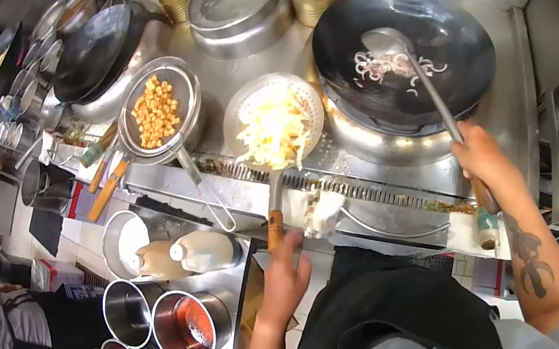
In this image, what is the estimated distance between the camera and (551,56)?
622 mm

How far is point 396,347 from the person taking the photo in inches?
9.92

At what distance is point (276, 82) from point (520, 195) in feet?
2.110

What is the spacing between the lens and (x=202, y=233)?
1.926ft

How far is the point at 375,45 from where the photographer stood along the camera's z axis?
68.1 centimetres

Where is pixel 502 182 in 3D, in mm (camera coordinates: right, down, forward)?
(302, 8, 333)

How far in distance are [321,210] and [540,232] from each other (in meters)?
0.444

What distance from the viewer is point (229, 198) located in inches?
30.30

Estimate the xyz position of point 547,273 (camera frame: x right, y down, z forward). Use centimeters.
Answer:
(34.6, 13.2, 26.6)

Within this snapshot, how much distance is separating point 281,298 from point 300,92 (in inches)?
20.47

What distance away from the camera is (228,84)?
3.160 feet

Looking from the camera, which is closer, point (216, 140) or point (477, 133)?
point (477, 133)

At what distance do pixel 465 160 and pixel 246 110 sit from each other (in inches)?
23.08

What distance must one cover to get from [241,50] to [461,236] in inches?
34.26

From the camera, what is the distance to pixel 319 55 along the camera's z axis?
0.696 meters

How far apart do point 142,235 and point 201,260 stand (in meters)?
0.227

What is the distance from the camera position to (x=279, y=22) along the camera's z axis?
899 mm

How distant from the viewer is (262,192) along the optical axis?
2.575 ft

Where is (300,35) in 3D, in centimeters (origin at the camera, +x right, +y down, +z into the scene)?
(5.1, -46.2, 93.3)
